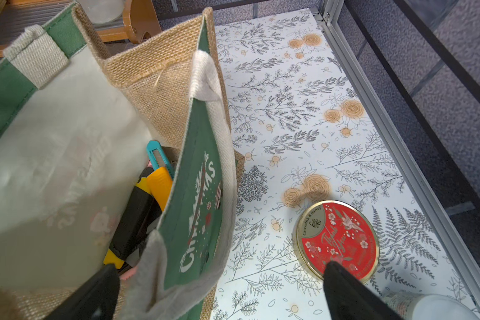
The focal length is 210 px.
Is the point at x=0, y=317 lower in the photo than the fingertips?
yes
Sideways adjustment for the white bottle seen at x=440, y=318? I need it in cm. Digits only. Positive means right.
+21.9
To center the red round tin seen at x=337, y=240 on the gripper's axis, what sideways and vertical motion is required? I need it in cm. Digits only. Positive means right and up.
[+15.3, -12.6]
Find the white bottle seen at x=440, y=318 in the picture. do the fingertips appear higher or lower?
higher
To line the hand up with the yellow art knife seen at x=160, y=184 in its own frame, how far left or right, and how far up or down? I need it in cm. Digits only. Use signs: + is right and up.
[-8.9, -8.8]
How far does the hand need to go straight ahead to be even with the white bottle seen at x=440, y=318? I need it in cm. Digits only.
5.6
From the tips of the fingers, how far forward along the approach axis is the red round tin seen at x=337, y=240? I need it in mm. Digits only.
136
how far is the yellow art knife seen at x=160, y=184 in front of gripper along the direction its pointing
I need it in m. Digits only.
0.198
